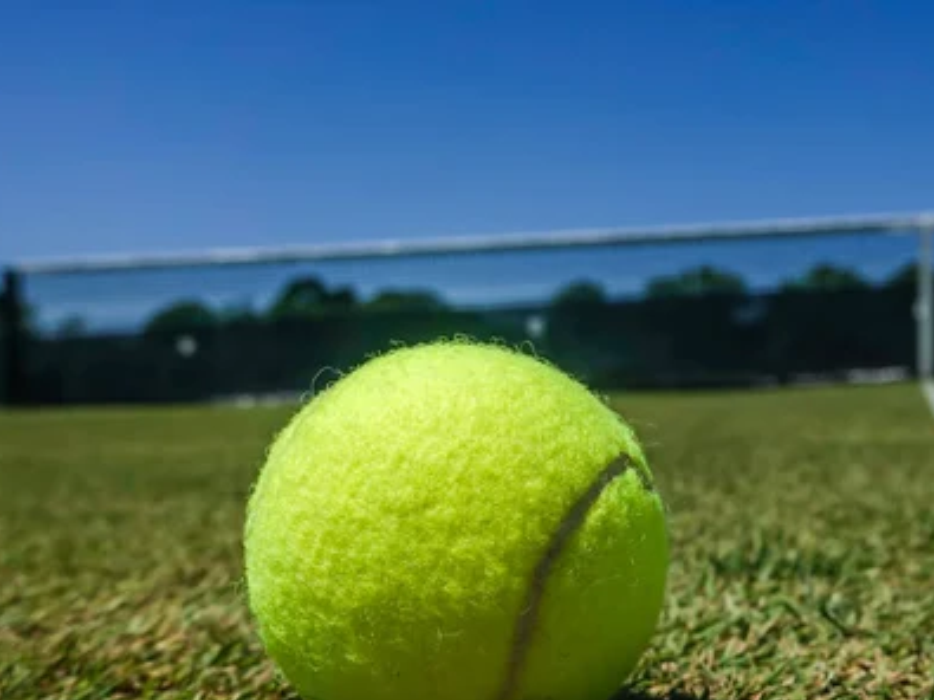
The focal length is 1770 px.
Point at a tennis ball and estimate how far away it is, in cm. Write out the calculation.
Location: (457, 552)
Endpoints: (249, 561), (665, 538)
Apparent size = sqrt((665 - 249)^2 + (561 - 538)^2) = 417 px
Physical size ≈ 6.7 cm
Distance from the camera = focal length * physical size / apparent size = 1770 * 6.7 / 417 = 28.4 cm
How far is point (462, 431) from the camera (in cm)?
28.6
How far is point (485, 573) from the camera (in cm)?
27.6
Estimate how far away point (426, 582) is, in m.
0.276
